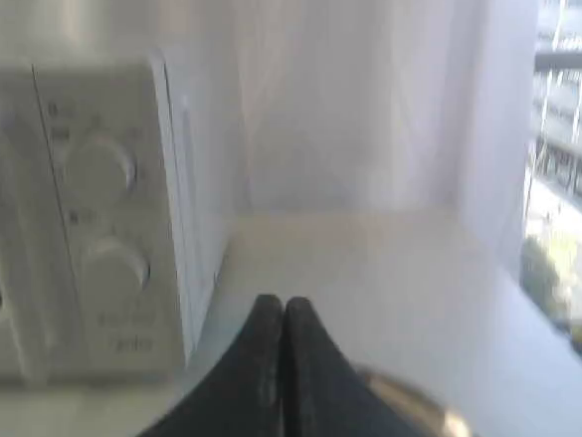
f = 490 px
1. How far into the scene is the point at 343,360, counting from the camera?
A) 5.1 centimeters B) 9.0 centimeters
B
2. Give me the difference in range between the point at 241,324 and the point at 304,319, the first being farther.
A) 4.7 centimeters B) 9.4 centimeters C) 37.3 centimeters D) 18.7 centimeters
C
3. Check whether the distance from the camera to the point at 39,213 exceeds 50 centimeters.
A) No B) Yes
A
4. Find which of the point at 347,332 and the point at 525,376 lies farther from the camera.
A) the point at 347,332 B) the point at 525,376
A
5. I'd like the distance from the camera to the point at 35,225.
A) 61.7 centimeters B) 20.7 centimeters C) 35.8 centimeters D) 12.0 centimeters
C
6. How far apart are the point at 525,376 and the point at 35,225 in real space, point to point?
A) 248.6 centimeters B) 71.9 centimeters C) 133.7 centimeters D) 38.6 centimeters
D
